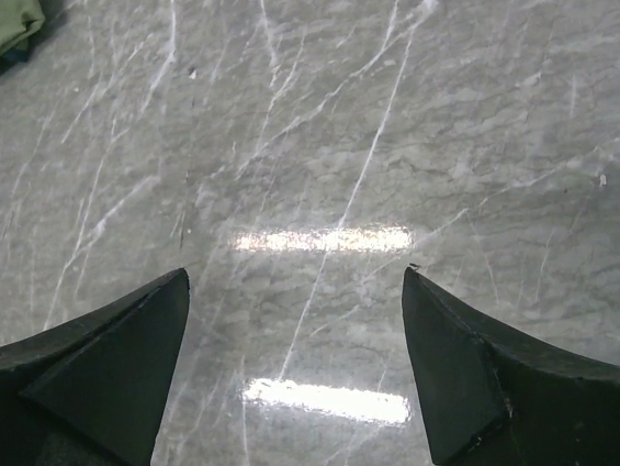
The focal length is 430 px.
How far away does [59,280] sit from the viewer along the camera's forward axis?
474mm

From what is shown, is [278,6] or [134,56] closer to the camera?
[278,6]

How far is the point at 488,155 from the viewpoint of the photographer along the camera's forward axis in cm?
30.3

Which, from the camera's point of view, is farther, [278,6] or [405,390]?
[278,6]

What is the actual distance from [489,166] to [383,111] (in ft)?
0.304

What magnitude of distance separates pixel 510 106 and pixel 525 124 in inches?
0.68

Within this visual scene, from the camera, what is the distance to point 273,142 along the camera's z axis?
1.248ft

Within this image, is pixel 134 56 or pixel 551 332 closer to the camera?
pixel 551 332

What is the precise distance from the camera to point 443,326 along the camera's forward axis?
0.102 m

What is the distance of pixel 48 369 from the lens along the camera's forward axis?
0.072 metres

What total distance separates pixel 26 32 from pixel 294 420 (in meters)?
0.549

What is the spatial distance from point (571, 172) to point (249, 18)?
0.312 metres

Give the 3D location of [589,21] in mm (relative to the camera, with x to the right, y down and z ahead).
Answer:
(189, -143, 287)

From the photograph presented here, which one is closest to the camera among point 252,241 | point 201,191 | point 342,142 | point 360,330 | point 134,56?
point 360,330

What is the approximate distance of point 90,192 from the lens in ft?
1.549

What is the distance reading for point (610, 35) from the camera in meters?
0.281

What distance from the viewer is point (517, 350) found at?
0.080 m

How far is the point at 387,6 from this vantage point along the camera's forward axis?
1.155ft

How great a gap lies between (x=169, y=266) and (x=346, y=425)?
0.215 metres

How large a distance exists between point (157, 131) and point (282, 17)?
0.169 m

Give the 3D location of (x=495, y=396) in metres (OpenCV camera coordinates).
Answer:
(0.032, 0.028, 0.074)

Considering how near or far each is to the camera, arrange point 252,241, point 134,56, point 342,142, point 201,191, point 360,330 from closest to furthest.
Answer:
1. point 360,330
2. point 342,142
3. point 252,241
4. point 201,191
5. point 134,56

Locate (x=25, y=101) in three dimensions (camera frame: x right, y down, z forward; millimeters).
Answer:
(-367, -169, 548)
